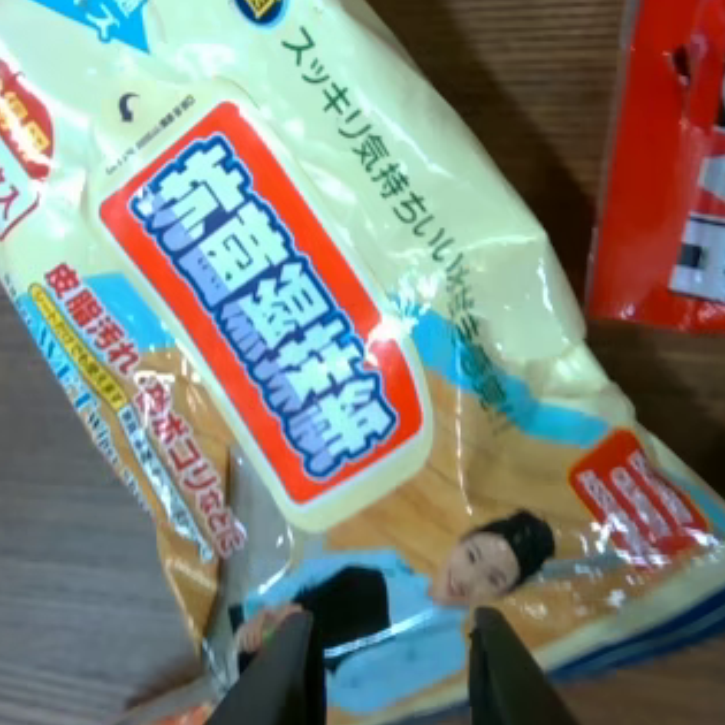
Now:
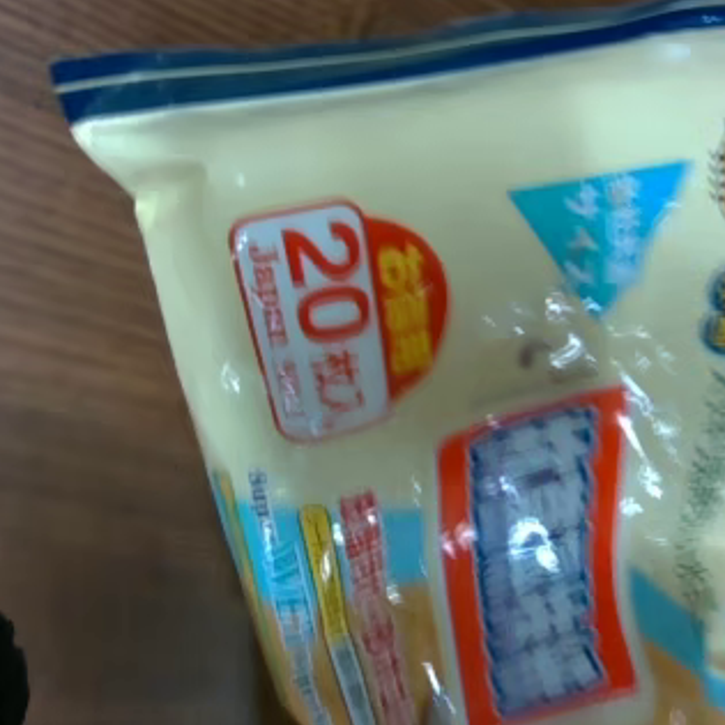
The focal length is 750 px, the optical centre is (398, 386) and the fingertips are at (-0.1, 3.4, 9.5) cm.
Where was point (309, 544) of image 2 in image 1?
[46, 318]
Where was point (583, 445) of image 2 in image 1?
[236, 173]
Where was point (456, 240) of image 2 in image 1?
[11, 45]
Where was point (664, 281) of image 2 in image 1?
out of view
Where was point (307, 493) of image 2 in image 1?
[25, 276]
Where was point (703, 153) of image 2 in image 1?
out of view
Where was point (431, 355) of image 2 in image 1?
[47, 138]
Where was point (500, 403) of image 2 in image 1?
[131, 160]
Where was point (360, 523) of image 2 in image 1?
[71, 292]
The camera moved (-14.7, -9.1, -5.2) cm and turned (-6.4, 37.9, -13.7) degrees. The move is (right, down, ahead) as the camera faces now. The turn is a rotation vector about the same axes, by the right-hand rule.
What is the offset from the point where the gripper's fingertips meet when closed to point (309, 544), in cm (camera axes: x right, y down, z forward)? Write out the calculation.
Same point in image 1: (46, 318)
Lens distortion: small
Without the rotation = (46, 318) rotated by (6.4, -37.9, 13.7) degrees = (-1021, -152)
Parallax in x = -1021 - 309 = -1330 px
Pixels from centre = -1021 - 398 = -1419 px
Depth = (focal length * move right - pixels from centre * move ahead) / parallax = (750 * (-14.7) - (-1419) * (-5.2)) / (-1330) = (-11025 - 7378.8) / (-1330) = -18403.8 / (-1330) = 13.8 cm
Right of the camera = (x - centre x) * depth / focal length = (309 - 398) * 13.8 / 750 = -1.6 cm
Down from the camera = (y - centre y) * depth / focal length = (544 - 386) * 13.8 / 750 = 2.9 cm
From the fingertips = (right, down, depth) - fingertips = (-1.6, 2.9, 13.8) - (-0.1, 3.4, 9.5) = (-1.5, -0.5, 4.3) cm
Between the fingers? no
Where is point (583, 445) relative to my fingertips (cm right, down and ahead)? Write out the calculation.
Same point in image 1: (236, 173)
Lens distortion: small
Without the rotation = (236, 173) rotated by (6.4, -37.9, 13.7) degrees = (-403, -189)
Parallax in x = -403 - 583 = -986 px
Pixels from centre = -403 - 398 = -801 px
Depth = (focal length * move right - pixels from centre * move ahead) / parallax = (750 * (-14.7) - (-801) * (-5.2)) / (-986) = (-11025 - 4165.2) / (-986) = -15190.2 / (-986) = 15.4 cm
Right of the camera = (x - centre x) * depth / focal length = (583 - 398) * 15.4 / 750 = 3.8 cm
Down from the camera = (y - centre y) * depth / focal length = (445 - 386) * 15.4 / 750 = 1.2 cm
From the fingertips = (right, down, depth) - fingertips = (3.8, 1.2, 15.4) - (-0.1, 3.4, 9.5) = (3.9, -2.2, 5.9) cm
Between the fingers? no
